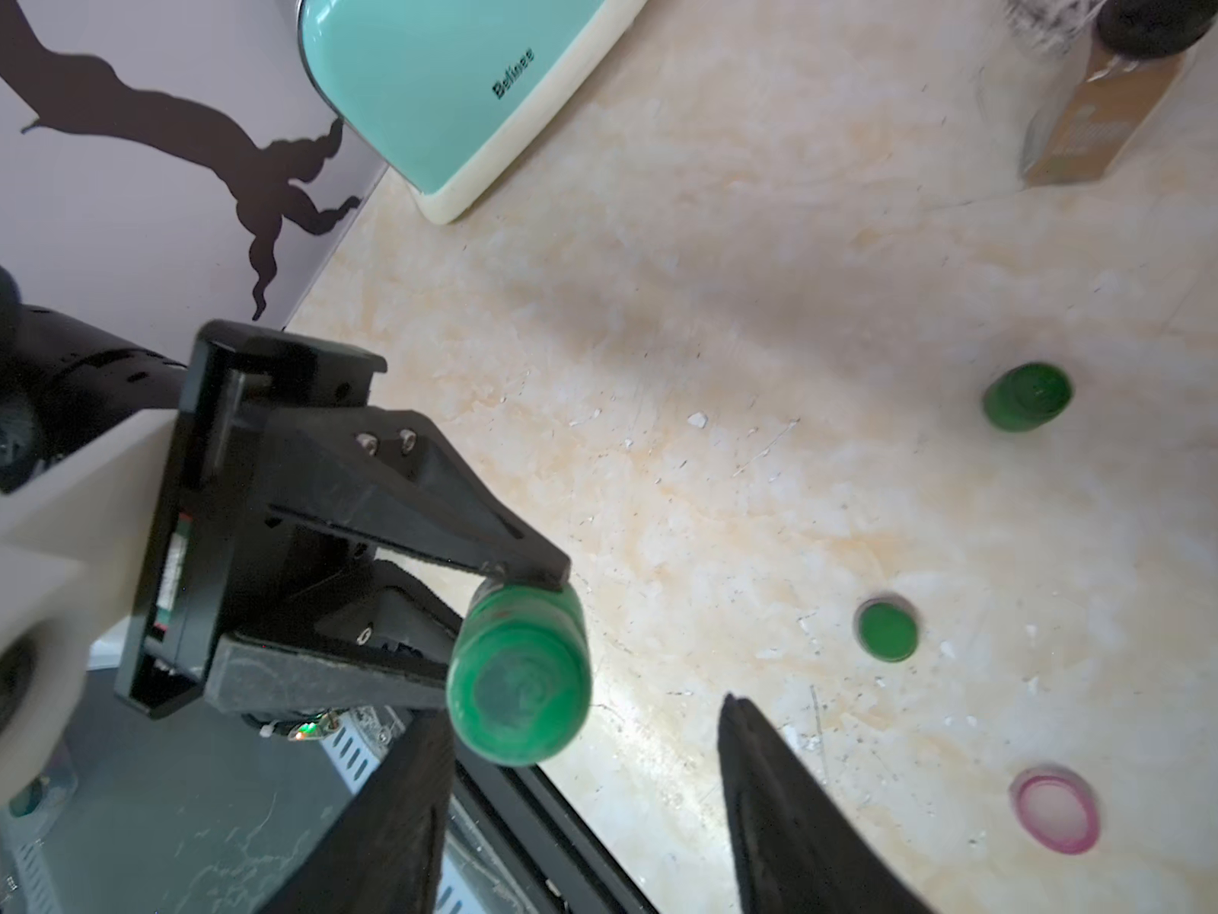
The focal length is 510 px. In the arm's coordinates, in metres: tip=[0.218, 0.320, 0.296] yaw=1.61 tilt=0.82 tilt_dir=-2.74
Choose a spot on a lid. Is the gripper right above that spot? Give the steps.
Lid: pixel (518, 685)
Going straight down, the gripper lands at: (734, 641)
Gap right in the image ~ -0.022 m
Gap up in the image ~ 0.005 m (measured parallel to the ground, though from here the point appears below the landing spot)
Image right, in the arm's axes = (cos(yaw), sin(yaw)) = (cos(1.61), sin(1.61)) = (-0.039, 0.999)
Image up, in the arm's axes = (-sin(yaw), cos(yaw)) = (-0.999, -0.039)
Move = gap right * image right + gap up * image up = -0.022 * (-0.039, 0.999) + 0.005 * (-0.999, -0.039) = (-0.004, -0.022) m
New position = tip + move = (0.218, 0.320) + (-0.004, -0.022) = (0.214, 0.298) m
Distance to move = sqrt((-0.004)**2 + (-0.022)**2) = 0.022 m
Lined up (within 0.02 m)? 0.022 >= 0.02, so no
